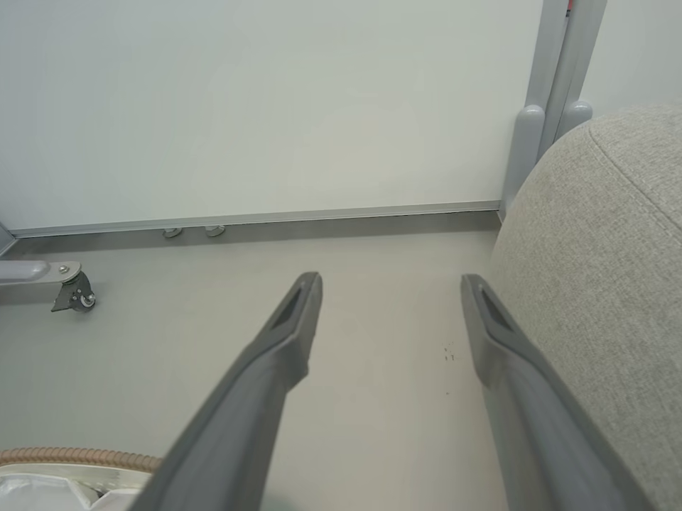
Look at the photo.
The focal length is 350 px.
Operator: Depth-wise, the point at 449,264 or the point at 235,23: which comes first? Answer in JSON.
Robot: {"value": "point at 235,23"}
Operator: distance camera the point at 277,265
[cm] Answer in JSON.
Robot: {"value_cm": 64.3}
Operator: Along the viewing direction, how far away is the point at 381,275, in cm? Answer in JSON.
Robot: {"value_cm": 58.5}
Operator: When you look at this picture and think about how far things are from the camera, which would you say is nearer, the point at 145,157 or the point at 283,68? Answer in JSON.
Robot: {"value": "point at 283,68"}
Operator: Please report the distance between the lens and the point at 401,482. [cm] Answer in JSON.
Robot: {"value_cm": 36.6}
